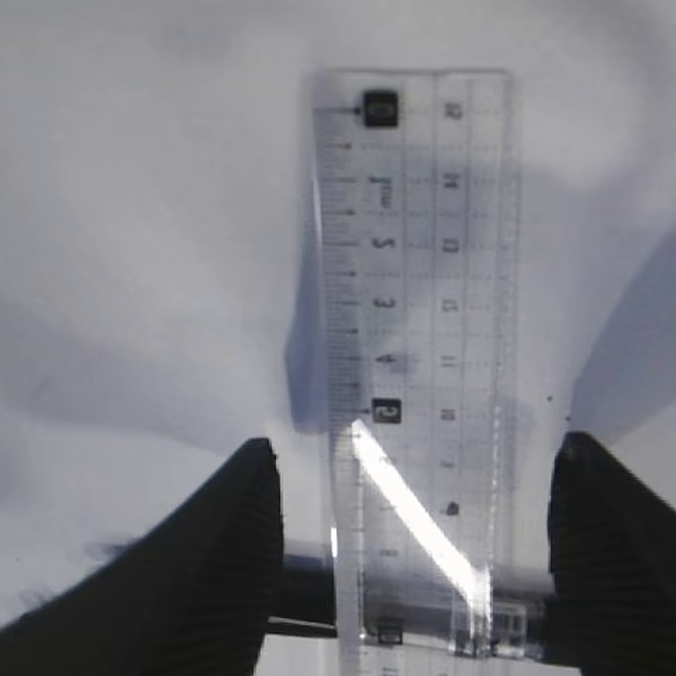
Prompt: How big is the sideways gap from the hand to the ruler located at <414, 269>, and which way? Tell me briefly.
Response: Should be 1 millimeter to the right.

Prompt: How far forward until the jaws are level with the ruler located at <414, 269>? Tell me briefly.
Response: About 6 millimeters.

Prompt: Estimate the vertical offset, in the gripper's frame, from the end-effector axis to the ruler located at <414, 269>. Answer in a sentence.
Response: It's 33 millimeters up in the gripper's frame.

